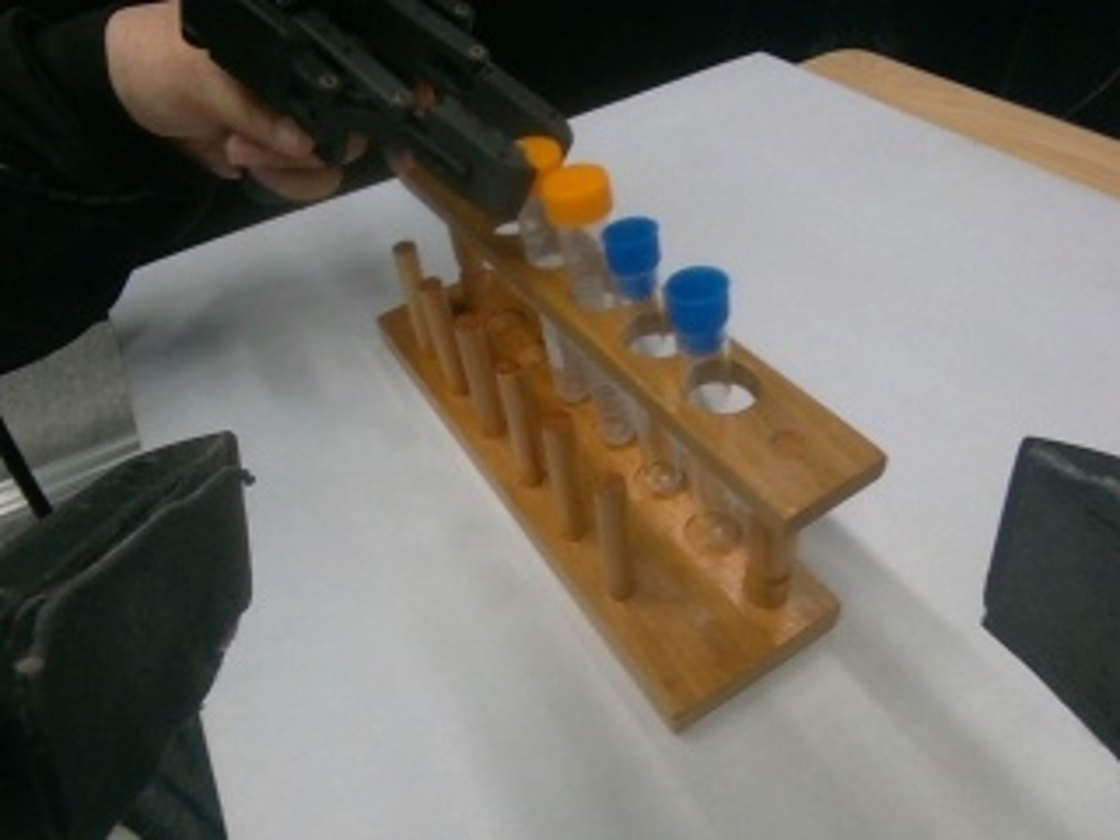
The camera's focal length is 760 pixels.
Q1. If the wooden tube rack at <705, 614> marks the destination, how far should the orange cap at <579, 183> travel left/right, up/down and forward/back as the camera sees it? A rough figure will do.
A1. right 4 cm; down 13 cm; forward 2 cm

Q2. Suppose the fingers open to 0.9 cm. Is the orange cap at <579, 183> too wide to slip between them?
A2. yes

